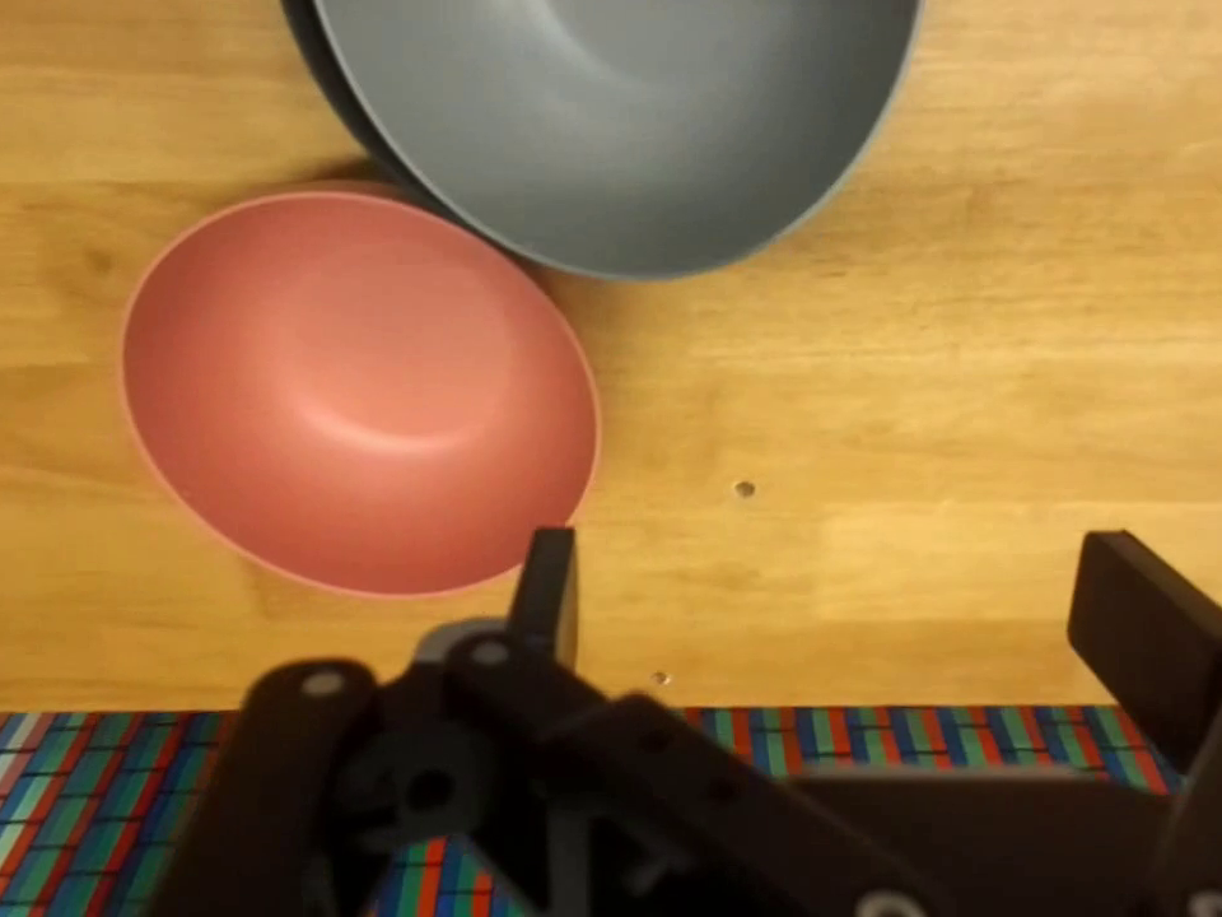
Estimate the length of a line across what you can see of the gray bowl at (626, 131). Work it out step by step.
Real span ≈ 14.5 cm
Edges: (379, 139), (868, 139)
Span in the image = 868 - 379 = 489 px
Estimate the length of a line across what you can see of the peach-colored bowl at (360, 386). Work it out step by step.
Real span ≈ 16.8 cm
Edges: (140, 285), (577, 504)
Span in the image = √((577 - 140)² + (504 - 285)²) = 489 px
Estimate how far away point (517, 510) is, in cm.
38.8
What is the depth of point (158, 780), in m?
0.846
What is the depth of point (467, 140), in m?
0.301
